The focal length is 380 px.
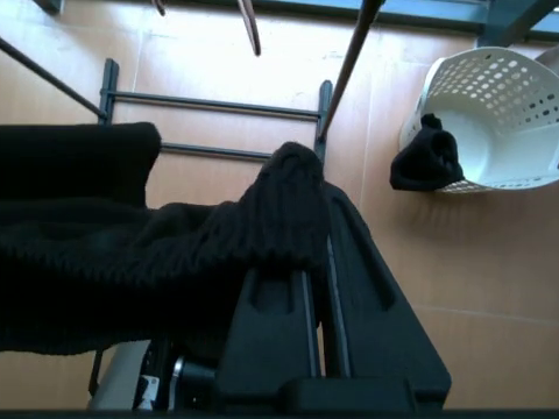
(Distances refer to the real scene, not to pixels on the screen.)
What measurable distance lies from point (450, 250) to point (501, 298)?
0.240 meters

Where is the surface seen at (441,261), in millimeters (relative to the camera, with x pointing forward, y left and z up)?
(1276, -551, -176)

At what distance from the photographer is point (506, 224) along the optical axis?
50.34 inches

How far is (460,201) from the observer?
1.282 m

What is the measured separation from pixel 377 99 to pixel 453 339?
2.810 feet

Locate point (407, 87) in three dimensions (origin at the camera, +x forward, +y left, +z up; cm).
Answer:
(129.3, -43.8, 41.8)

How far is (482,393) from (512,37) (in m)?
1.161

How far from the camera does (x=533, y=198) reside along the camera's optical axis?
1280 millimetres

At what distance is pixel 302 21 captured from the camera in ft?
4.254

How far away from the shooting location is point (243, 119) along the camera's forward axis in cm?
129.6

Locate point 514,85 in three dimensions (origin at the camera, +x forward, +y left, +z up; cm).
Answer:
(109.6, -68.7, 36.3)

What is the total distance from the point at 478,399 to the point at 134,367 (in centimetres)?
111.9

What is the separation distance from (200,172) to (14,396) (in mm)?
989

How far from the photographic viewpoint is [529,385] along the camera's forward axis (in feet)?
4.175

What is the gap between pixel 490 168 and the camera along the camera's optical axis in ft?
4.100

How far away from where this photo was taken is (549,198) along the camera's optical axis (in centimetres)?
127.8

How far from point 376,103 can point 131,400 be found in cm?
117.3

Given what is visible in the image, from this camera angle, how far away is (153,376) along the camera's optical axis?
103.3cm
